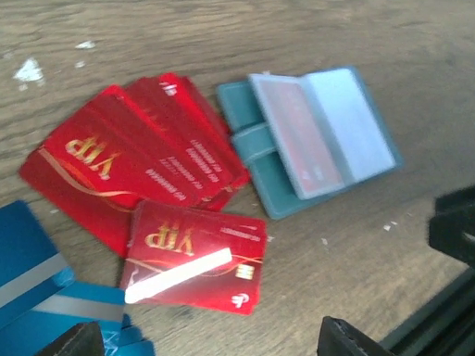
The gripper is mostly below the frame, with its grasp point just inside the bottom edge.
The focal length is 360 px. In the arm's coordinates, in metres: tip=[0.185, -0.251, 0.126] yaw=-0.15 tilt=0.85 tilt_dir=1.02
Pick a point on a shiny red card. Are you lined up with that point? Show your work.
Shiny red card: pixel (173, 238)
Spot straight below the gripper: (126, 338)
Error right in the picture ≈ 0.022 m
Error up in the picture ≈ 0.055 m
Picture right, in the arm's axes = (cos(yaw), sin(yaw)) = (cos(-0.15), sin(-0.15)) = (0.989, -0.149)
Picture up, in the arm's axes = (-sin(yaw), cos(yaw)) = (0.149, 0.989)
Move = error right × picture right + error up × picture up = 0.022 × (0.989, -0.149) + 0.055 × (0.149, 0.989) = (0.030, 0.051) m
New position = tip + move = (0.185, -0.251) + (0.030, 0.051) = (0.215, -0.200) m
Length of the move = √(0.030² + 0.051²) = 0.059 m
Lined up (within 0.02 m)? 0.059 ≥ 0.02, so no
